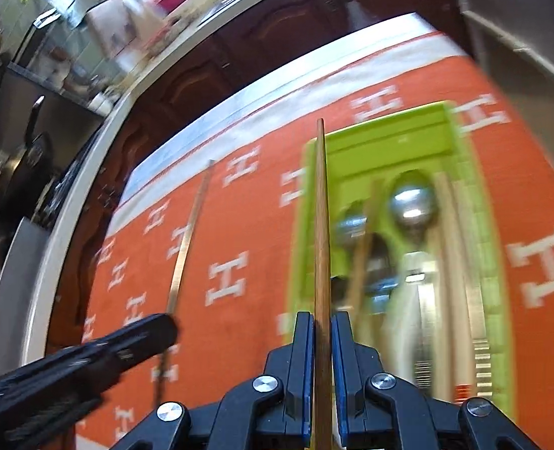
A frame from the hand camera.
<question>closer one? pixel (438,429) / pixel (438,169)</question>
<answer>pixel (438,429)</answer>
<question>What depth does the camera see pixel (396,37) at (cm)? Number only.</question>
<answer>35.8</answer>
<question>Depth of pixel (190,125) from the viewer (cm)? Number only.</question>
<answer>59.7</answer>
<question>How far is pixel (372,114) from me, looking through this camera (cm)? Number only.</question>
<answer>29.4</answer>
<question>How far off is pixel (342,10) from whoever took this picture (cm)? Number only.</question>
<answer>76.0</answer>
